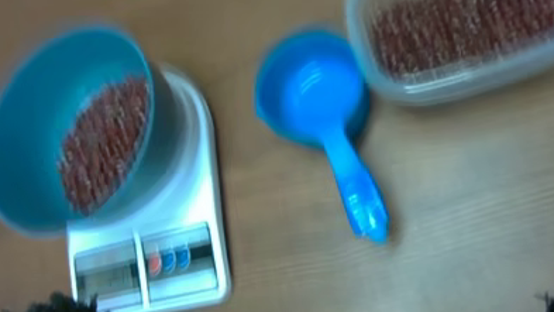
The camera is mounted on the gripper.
The estimated depth of the surface at column 240, row 91 from the camera is 43.1 cm.
In this image, the depth of the surface at column 532, row 235 is roughly 30.0 cm.
In camera coordinates, the surface at column 413, row 307 has a depth of 31.9 cm.
distance from the surface at column 247, row 91 to the surface at column 532, row 235 is roughly 26.6 cm
